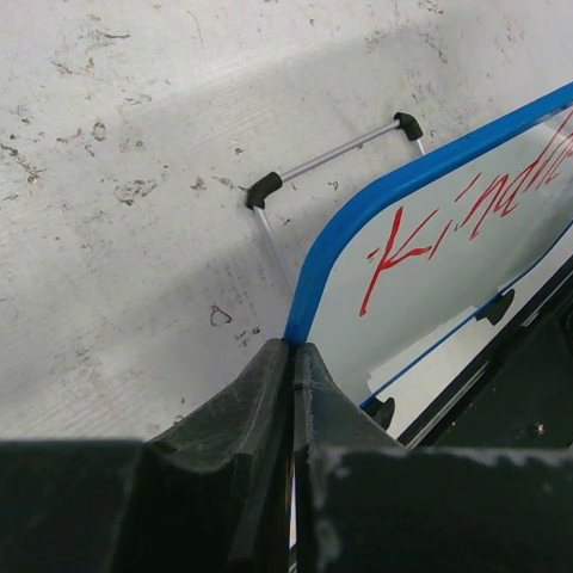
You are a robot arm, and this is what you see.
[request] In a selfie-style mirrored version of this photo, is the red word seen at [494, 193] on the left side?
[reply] yes
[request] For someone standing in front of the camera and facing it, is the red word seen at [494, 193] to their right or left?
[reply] left
